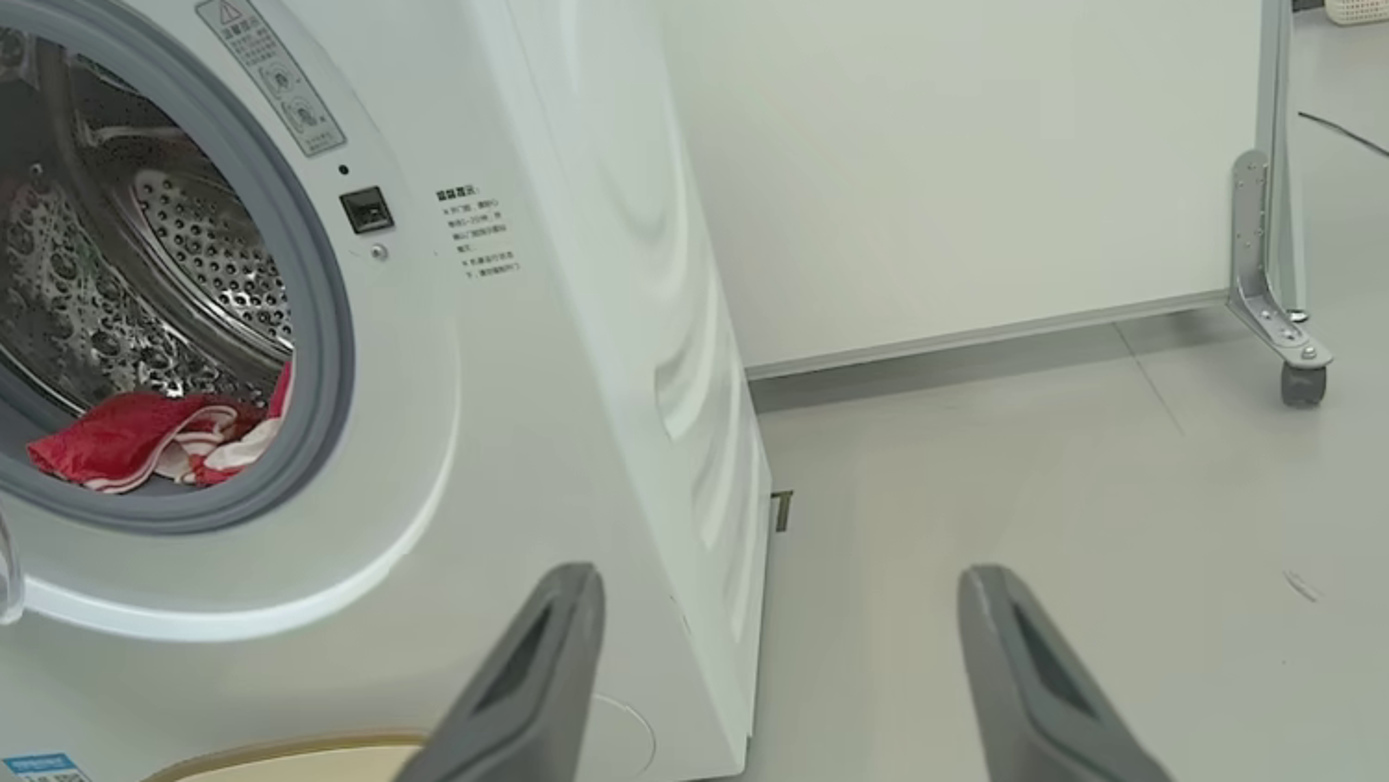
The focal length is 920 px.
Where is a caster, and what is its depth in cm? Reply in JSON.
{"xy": [1301, 382], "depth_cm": 90.5}
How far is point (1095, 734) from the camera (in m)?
0.08
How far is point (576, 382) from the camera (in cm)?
47.1
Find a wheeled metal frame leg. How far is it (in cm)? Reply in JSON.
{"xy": [1258, 308], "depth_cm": 99.1}
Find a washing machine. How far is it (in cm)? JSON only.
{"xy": [197, 108], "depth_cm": 41.5}
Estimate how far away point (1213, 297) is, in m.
1.03
